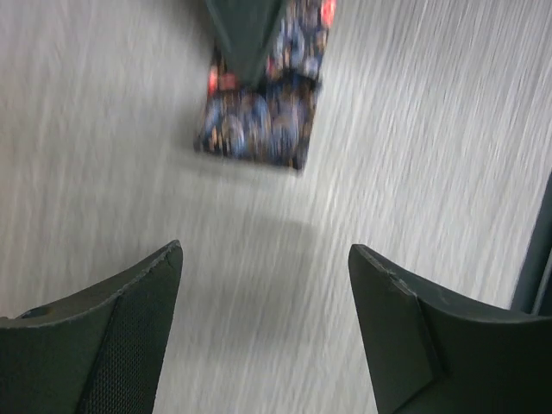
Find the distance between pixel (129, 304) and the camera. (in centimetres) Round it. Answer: Approx. 9 cm
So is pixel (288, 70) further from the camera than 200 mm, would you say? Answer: No
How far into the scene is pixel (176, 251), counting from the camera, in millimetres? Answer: Approx. 141 mm
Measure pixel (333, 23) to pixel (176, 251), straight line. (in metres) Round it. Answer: Approx. 0.14 m
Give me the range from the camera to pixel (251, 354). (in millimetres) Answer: Approx. 184 mm
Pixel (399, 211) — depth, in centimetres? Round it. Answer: Approx. 19 cm
